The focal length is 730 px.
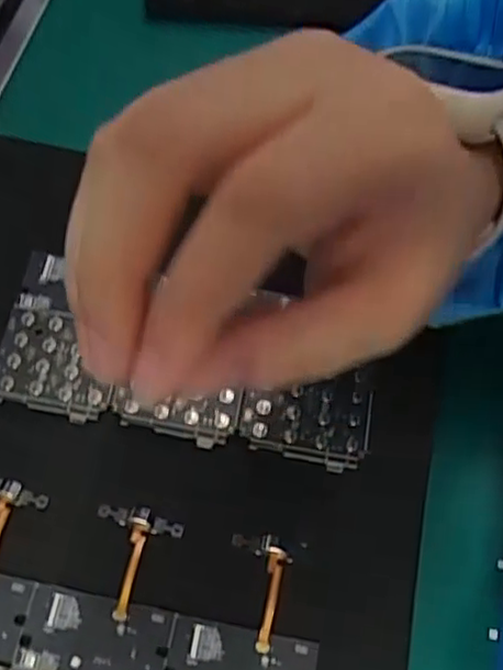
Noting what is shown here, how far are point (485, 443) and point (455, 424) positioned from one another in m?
0.015

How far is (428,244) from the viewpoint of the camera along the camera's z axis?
6.73 inches

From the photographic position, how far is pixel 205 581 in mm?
275

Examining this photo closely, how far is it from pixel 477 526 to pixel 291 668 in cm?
10.5

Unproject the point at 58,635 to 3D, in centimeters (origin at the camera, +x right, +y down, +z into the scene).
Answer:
(-7.3, 11.3, 25.6)

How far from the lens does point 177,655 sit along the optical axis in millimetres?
258

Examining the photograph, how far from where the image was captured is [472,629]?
0.948ft

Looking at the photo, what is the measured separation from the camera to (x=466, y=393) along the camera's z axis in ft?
1.055

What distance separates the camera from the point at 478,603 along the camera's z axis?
0.964ft

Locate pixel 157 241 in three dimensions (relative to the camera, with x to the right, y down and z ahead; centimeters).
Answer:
(-1.8, -1.7, 14.1)

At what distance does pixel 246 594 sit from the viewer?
27.4 cm

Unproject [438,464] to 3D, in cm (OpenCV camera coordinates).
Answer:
(8.1, 5.7, 32.1)

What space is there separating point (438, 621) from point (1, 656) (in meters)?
0.176

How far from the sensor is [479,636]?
0.942ft

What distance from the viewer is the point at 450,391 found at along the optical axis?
1.054 ft
